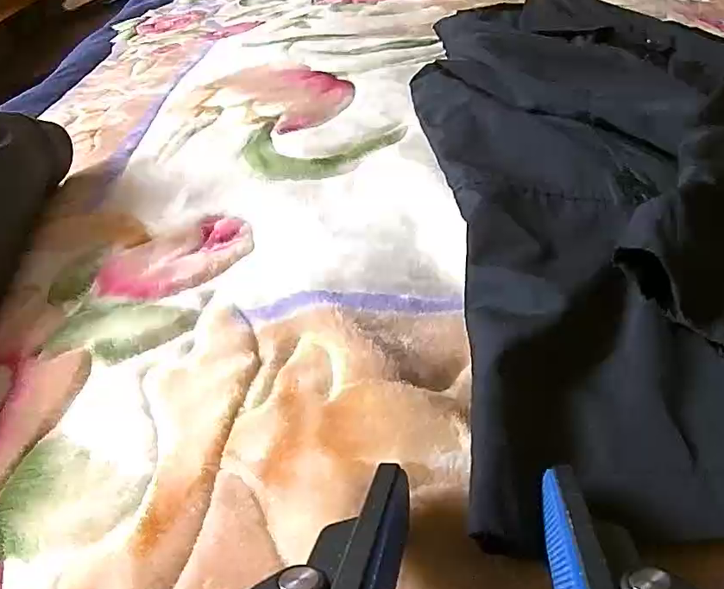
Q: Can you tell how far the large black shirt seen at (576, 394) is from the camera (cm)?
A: Looks like 14.6 centimeters.
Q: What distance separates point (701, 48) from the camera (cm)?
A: The depth is 47.3 centimeters.
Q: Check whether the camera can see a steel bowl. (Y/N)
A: N
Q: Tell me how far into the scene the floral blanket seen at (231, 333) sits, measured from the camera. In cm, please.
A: It's roughly 20.4 centimeters from the lens.
